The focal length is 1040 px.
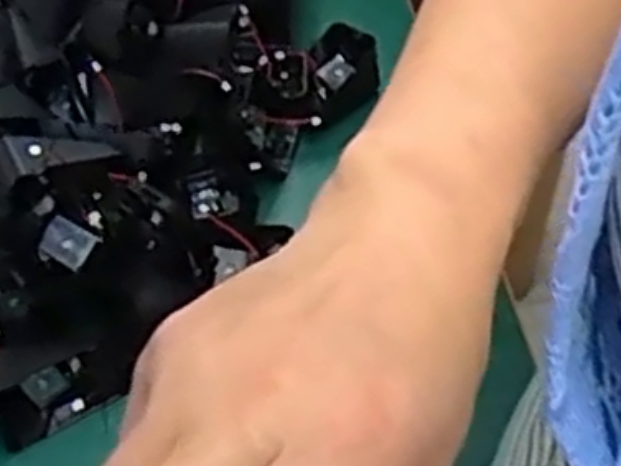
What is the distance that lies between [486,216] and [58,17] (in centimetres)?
41.0

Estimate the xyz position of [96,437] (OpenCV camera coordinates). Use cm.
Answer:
(-10.8, 10.3, 53.0)

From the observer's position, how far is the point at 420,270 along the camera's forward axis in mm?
243

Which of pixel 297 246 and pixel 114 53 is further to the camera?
pixel 114 53

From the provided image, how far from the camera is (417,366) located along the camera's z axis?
224 mm

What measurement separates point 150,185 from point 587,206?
0.35m

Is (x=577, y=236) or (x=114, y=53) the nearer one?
(x=577, y=236)

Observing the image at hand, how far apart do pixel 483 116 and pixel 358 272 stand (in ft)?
0.20

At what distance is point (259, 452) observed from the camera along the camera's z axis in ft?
0.67

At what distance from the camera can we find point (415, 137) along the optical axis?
0.27 metres

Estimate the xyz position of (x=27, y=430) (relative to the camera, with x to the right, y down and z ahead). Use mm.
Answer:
(-147, 103, 547)

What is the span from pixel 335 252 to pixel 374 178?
2.3 centimetres

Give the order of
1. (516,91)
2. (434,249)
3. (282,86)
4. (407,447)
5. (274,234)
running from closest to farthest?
(407,447)
(434,249)
(516,91)
(274,234)
(282,86)

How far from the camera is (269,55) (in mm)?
654

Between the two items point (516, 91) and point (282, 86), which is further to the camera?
point (282, 86)

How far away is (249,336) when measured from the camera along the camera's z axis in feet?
0.73

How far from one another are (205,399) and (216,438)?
1.0 cm

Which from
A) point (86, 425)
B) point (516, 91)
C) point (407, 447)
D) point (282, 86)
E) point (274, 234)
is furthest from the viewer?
point (282, 86)

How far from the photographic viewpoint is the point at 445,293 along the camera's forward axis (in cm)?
24.0

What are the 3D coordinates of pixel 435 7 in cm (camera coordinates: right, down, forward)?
(3.7, -6.7, 30.5)

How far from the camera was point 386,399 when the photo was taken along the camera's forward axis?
0.21 m

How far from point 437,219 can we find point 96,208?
316 millimetres

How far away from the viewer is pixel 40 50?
632 millimetres
